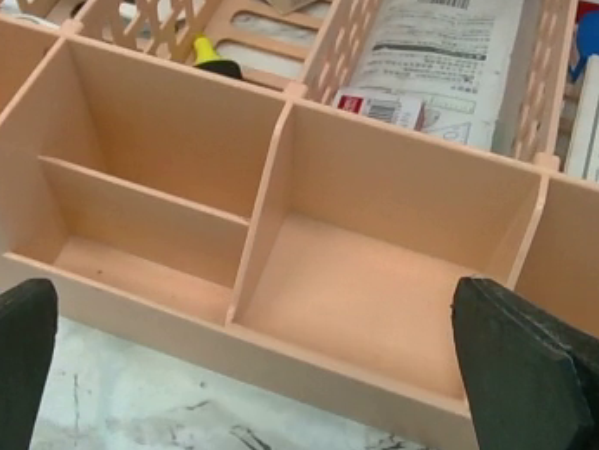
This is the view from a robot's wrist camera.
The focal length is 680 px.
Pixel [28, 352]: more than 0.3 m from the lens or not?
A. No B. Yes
A. No
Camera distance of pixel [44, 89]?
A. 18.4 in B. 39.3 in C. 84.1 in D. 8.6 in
D. 8.6 in
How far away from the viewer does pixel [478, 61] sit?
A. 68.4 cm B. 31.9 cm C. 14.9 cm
B. 31.9 cm
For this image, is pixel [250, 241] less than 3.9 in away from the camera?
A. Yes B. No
B. No
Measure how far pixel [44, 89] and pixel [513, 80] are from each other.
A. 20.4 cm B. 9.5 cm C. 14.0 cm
A. 20.4 cm
